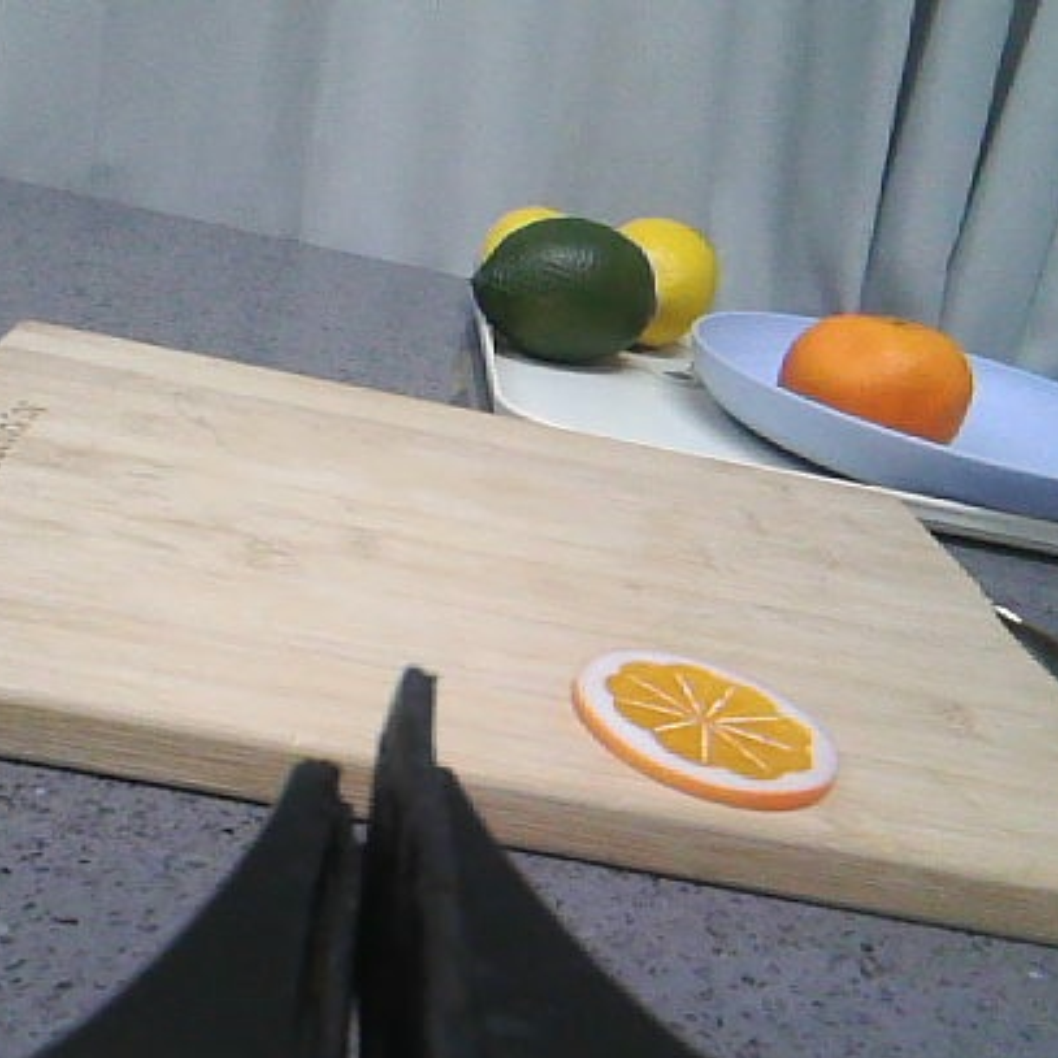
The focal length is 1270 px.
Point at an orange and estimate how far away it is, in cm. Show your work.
Position in the image: (887, 370)
Edge pixels: (796, 339), (971, 397)
Apparent span = sqrt((971 - 796)**2 + (397 - 339)**2) = 184 px
True span ~ 7.3 cm
Distance from the camera = focal length * true span / apparent span = 1270 * 7.3 / 184 = 50.4 cm
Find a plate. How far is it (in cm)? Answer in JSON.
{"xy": [1015, 443], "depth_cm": 63.2}
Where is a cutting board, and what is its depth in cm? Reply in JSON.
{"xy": [136, 560], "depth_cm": 31.1}
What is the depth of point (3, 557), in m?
0.30
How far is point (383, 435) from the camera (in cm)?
43.2
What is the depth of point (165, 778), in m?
0.26
